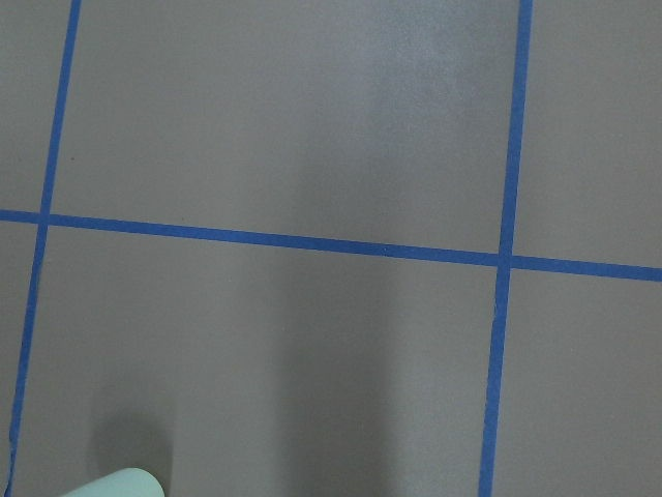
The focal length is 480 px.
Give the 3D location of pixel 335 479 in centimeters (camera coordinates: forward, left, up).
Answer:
(38.2, -0.4, -18.7)

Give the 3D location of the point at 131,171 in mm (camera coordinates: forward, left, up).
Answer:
(425, 178, 67)

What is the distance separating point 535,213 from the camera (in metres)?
0.373

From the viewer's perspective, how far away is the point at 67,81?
44.1cm

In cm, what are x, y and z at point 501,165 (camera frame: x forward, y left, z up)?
(37.9, -13.5, 6.5)

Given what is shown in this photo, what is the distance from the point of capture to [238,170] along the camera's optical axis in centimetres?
41.1

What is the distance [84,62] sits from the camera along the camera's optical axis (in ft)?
1.441

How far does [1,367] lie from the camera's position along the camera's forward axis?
431mm

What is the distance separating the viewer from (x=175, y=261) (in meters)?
0.414

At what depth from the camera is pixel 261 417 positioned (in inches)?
15.51

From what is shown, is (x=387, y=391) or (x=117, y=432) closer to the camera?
(x=387, y=391)

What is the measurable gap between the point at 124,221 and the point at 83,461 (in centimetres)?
21.2

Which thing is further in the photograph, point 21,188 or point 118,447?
point 21,188

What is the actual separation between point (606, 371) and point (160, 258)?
0.370 metres

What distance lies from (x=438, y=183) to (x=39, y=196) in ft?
1.173

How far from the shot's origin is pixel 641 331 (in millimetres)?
357

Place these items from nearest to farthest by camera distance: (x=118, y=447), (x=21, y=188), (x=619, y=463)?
(x=619, y=463) → (x=118, y=447) → (x=21, y=188)

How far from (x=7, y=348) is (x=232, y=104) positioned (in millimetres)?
300

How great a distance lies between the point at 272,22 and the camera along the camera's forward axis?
41.5 centimetres

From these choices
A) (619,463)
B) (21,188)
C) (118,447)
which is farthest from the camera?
(21,188)

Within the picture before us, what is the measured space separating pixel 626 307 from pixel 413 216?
173 millimetres

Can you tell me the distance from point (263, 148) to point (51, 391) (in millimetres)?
286

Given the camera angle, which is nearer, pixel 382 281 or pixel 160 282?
pixel 382 281
